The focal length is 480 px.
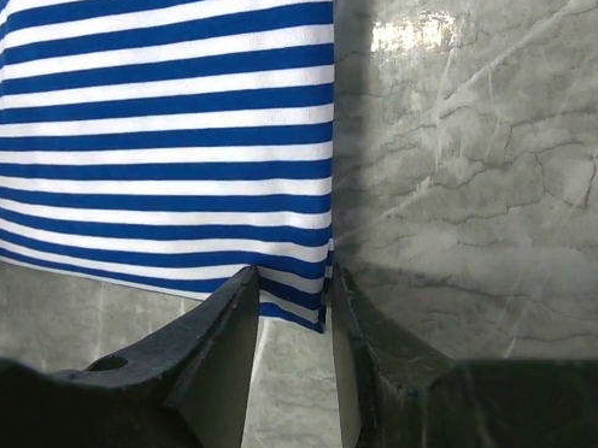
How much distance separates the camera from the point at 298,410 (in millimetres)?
174

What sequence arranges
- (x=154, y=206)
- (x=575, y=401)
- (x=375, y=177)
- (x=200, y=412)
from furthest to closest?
(x=154, y=206), (x=375, y=177), (x=200, y=412), (x=575, y=401)

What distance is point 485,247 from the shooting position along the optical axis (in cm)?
12.7

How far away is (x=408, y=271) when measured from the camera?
0.458 ft

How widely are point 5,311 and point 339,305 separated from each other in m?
0.222

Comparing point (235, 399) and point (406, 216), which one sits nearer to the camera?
point (235, 399)

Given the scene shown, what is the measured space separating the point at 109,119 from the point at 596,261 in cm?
14.9

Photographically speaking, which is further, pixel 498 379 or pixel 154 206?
pixel 154 206

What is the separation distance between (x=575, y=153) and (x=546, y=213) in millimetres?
16

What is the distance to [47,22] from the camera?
15.1 cm

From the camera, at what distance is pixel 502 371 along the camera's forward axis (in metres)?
0.033

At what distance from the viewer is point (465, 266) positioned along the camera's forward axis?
0.131 m

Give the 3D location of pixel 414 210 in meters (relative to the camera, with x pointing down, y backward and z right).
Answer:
(-0.004, -0.134, 0.033)

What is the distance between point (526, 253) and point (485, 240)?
1.1 centimetres

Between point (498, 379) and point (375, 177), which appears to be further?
point (375, 177)

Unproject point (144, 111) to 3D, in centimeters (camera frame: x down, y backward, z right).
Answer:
(-3.6, -15.0, -4.9)

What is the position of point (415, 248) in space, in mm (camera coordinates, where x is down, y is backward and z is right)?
(7, -137, 34)

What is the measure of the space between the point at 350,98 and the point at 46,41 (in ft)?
0.330

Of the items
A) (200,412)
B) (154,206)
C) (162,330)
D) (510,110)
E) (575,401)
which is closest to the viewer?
(575,401)

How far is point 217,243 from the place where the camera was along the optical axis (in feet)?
0.517

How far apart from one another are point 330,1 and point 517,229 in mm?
76

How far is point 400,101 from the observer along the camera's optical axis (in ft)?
0.421

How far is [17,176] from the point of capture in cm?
18.9
